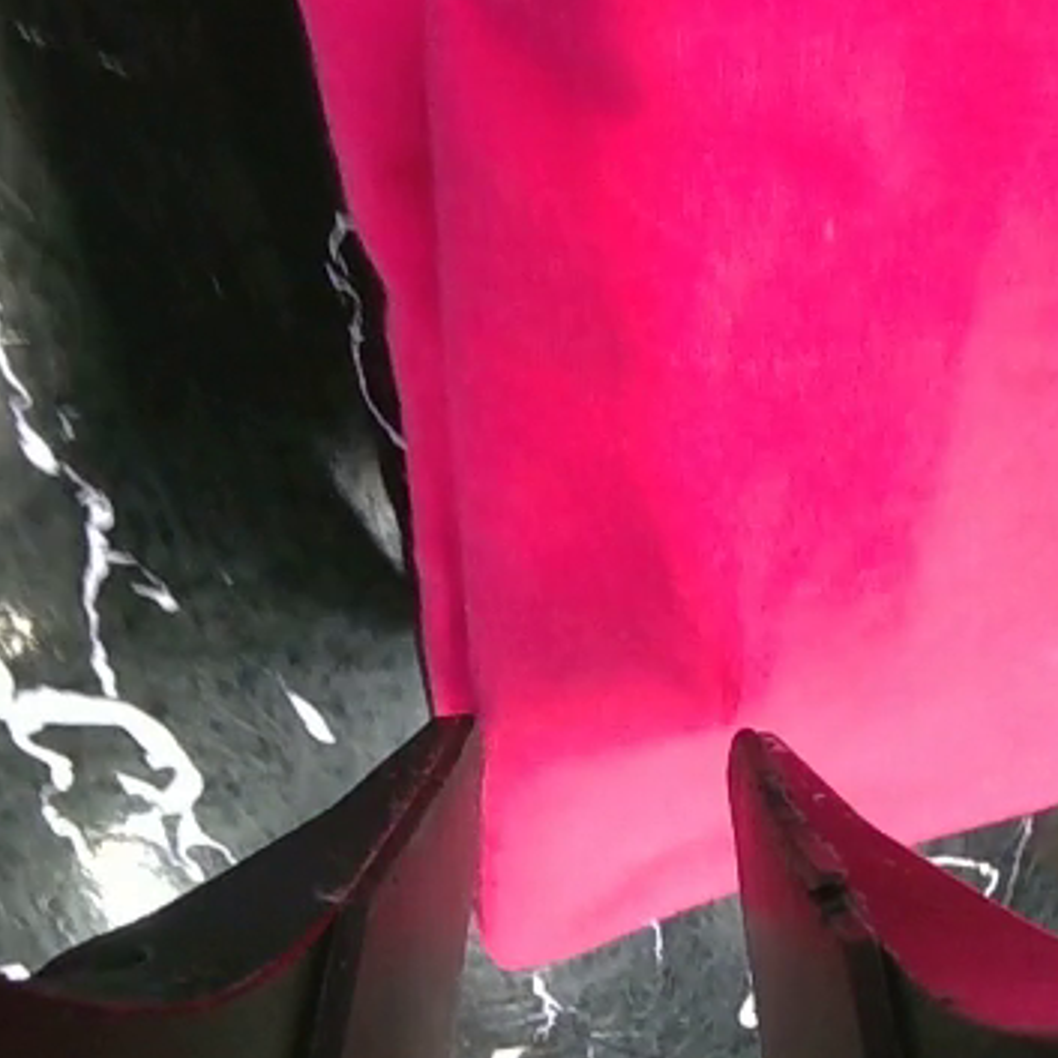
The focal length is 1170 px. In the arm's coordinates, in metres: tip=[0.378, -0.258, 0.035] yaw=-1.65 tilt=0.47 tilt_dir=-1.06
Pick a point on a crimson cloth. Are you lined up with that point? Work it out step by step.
Crimson cloth: at (981, 316)
Going straight down, the gripper lands at: (583, 716)
Offset right in the image ≈ 0.051 m
Offset up in the image ≈ 0.049 m
Image right, in the arm's axes = (cos(yaw), sin(yaw)) = (cos(-1.65), sin(-1.65)) = (-0.079, -0.997)
Image up, in the arm's axes = (-sin(yaw), cos(yaw)) = (0.997, -0.079)
Move = offset right × image right + offset up × image up = 0.051 × (-0.079, -0.997) + 0.049 × (0.997, -0.079) = (0.045, -0.055) m
Goal = tip + move = (0.378, -0.258) + (0.045, -0.055) = (0.423, -0.313) m
Length of the move = √(0.045² + (-0.055)²) = 0.071 m
Lined up (within 0.02 m)? 0.071 ≥ 0.02, so no
